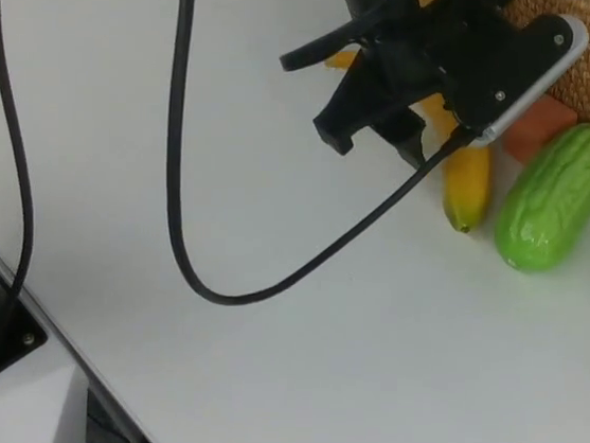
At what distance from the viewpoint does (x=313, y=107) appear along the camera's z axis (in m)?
0.722

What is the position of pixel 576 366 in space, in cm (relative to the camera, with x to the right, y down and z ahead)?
(16.1, 8.3, 53.4)

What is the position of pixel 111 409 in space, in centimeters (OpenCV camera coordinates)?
(-11.2, 11.7, 61.6)

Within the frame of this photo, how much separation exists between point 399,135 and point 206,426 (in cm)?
20.2

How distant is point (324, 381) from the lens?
565mm

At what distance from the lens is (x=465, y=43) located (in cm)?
51.8

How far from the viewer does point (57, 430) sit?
1.986 ft

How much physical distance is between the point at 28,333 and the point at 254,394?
0.535ft

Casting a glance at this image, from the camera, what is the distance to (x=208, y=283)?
632mm

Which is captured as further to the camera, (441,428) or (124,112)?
(124,112)

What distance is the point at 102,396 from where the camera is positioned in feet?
2.029

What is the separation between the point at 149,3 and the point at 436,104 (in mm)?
334

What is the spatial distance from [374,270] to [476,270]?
65 millimetres

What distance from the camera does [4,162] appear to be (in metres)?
0.746

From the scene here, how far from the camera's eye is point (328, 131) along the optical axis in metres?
0.551

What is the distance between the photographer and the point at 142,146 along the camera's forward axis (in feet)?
2.391

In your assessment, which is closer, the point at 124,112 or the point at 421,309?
the point at 421,309

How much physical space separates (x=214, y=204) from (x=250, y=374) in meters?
0.145

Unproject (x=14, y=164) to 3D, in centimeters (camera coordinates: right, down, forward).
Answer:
(-19.9, -4.0, 74.1)

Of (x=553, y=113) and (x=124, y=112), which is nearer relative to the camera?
(x=553, y=113)

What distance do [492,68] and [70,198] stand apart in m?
0.334
